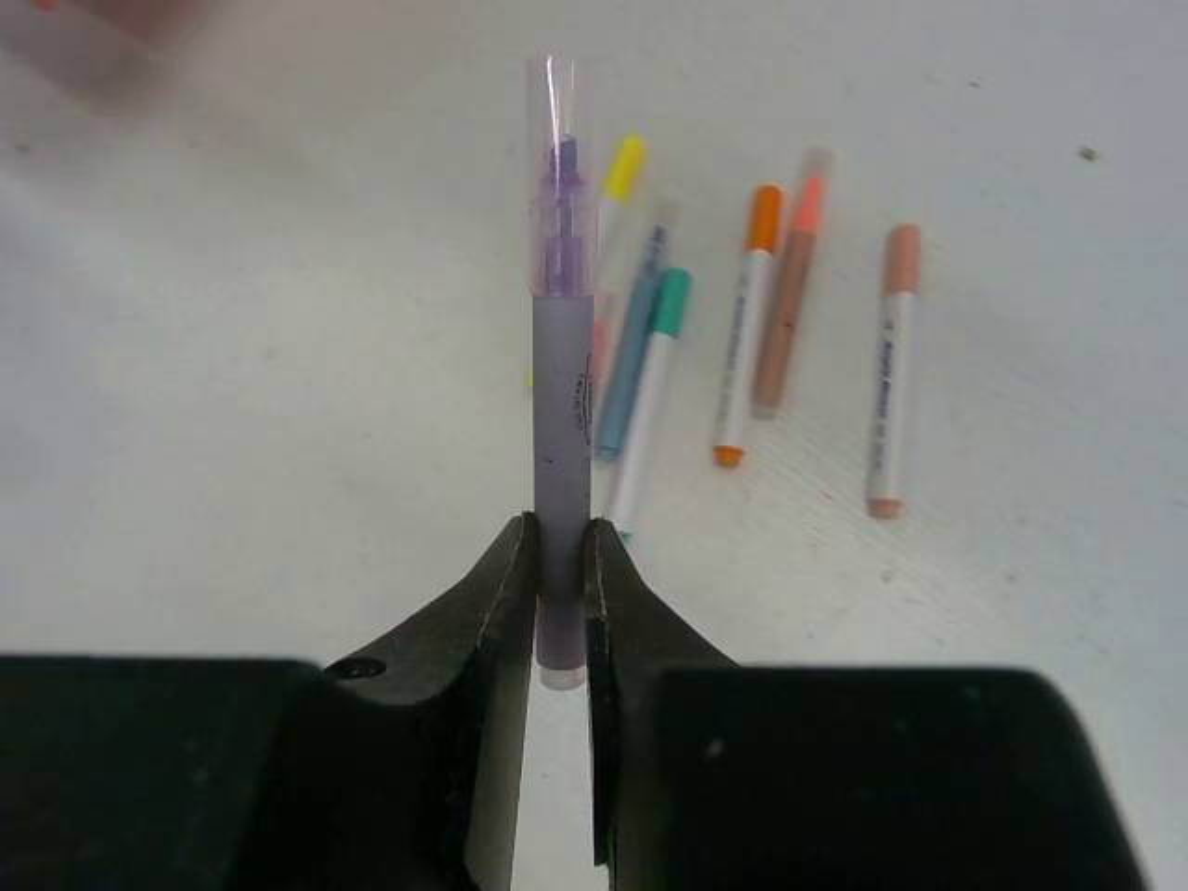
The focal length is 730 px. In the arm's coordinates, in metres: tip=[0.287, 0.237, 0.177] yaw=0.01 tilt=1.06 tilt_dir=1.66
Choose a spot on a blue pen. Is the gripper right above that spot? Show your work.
Blue pen: at (633, 338)
Where the gripper would land: (563, 537)
Offset right in the image ≈ -0.001 m
Offset up in the image ≈ 0.094 m
Image right, in the arm's axes = (cos(yaw), sin(yaw)) = (cos(0.01), sin(0.01)) = (1.000, 0.010)
Image up, in the arm's axes = (-sin(yaw), cos(yaw)) = (-0.010, 1.000)
Move = offset right · image right + offset up · image up = -0.001 · (1.000, 0.010) + 0.094 · (-0.010, 1.000) = (-0.002, 0.094) m
Target = tip + move = (0.287, 0.237) + (-0.002, 0.094) = (0.285, 0.331) m
Distance to move = √((-0.002)² + 0.094²) = 0.094 m
Lined up (within 0.02 m)? 0.094 ≥ 0.02, so no
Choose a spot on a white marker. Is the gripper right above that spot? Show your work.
White marker: at (769, 199)
Where the gripper would land: (563, 537)
Offset right in the image ≈ 0.059 m
Offset up in the image ≈ 0.153 m
Image right, in the arm's axes = (cos(yaw), sin(yaw)) = (cos(0.01), sin(0.01)) = (1.000, 0.010)
Image up, in the arm's axes = (-sin(yaw), cos(yaw)) = (-0.010, 1.000)
Move = offset right · image right + offset up · image up = 0.059 · (1.000, 0.010) + 0.153 · (-0.010, 1.000) = (0.057, 0.154) m
Target = tip + move = (0.287, 0.237) + (0.057, 0.154) = (0.344, 0.391) m
Distance to move = √(0.057² + 0.154²) = 0.164 m
Lined up (within 0.02 m)? 0.164 ≥ 0.02, so no
